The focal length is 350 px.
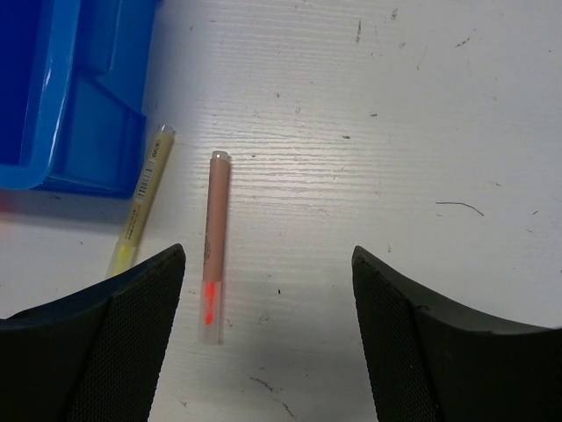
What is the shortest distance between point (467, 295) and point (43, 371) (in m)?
0.208

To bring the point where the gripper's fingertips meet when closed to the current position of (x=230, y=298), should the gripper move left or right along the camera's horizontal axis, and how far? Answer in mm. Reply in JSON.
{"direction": "left", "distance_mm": 25}

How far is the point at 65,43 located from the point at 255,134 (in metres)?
0.108

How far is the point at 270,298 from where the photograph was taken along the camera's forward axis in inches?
8.38

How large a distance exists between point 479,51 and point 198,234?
0.208 meters

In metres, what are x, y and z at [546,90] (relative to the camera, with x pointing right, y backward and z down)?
(0.159, -0.204, -0.075)

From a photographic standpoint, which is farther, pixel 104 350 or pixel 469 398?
pixel 104 350

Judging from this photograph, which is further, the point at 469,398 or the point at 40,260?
the point at 40,260

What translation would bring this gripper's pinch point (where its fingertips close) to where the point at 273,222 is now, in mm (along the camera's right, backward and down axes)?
(2, -66, -12)

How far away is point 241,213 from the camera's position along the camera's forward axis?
0.713 ft

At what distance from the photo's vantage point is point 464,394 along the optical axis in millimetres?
61

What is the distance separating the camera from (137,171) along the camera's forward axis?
0.219 m

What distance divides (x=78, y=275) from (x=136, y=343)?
0.155 metres

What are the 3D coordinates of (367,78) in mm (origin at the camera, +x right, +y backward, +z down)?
(54, -214, -86)

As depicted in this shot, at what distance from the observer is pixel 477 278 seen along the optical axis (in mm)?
202

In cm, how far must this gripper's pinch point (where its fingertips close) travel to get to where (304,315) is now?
7.8

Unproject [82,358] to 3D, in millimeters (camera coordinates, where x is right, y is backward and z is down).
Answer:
(-43, -74, 31)

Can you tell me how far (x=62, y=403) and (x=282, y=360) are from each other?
15.6cm

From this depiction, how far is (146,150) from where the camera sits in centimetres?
22.6

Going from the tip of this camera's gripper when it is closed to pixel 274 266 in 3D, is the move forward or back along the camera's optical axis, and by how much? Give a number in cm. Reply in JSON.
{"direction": "forward", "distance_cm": 6.4}

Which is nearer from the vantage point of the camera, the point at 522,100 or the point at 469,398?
the point at 469,398

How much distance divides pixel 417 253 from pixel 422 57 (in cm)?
12.1

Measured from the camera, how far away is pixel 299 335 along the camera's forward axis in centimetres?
21.0

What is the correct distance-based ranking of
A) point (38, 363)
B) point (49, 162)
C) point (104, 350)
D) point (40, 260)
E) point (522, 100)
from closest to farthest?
point (38, 363)
point (104, 350)
point (49, 162)
point (522, 100)
point (40, 260)

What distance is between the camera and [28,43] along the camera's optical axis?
0.227m

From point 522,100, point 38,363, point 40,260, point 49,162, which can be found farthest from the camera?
point 40,260

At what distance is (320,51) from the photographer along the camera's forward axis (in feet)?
0.717
